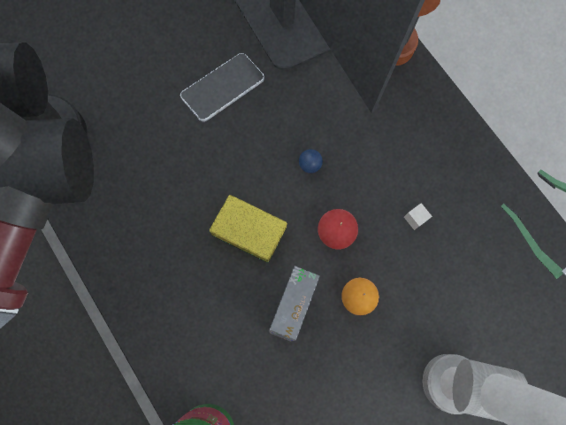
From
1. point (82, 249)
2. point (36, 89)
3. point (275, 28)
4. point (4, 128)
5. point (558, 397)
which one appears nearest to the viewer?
point (558, 397)

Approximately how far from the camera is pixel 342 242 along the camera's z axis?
771mm

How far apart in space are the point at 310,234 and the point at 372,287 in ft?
0.481

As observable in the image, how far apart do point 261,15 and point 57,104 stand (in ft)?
1.357

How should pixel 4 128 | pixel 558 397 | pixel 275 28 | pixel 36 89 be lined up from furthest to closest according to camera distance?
1. pixel 275 28
2. pixel 36 89
3. pixel 4 128
4. pixel 558 397

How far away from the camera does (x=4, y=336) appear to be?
3.022 feet

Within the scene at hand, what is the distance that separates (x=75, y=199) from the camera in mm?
572

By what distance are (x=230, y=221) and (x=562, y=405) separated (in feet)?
1.758

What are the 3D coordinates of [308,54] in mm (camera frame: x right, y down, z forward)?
(50, -308, 914)

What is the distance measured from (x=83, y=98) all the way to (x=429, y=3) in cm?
63.3

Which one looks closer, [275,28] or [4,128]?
[4,128]

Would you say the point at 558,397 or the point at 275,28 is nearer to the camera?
the point at 558,397

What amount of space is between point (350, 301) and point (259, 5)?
0.607 meters

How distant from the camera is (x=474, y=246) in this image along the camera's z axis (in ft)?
2.717

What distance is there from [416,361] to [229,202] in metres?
0.413

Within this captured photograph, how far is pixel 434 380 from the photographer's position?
73.2 cm

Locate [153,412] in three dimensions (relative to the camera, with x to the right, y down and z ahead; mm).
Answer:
(-373, 577, 1386)

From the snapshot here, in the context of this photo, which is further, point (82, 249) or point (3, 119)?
point (82, 249)

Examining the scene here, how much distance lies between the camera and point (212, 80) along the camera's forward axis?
89.4cm

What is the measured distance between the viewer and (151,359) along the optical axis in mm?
765

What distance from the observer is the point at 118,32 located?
925mm

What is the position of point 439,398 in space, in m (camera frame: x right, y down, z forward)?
(0.247, 0.294, 0.724)

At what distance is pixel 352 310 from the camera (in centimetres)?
75.3
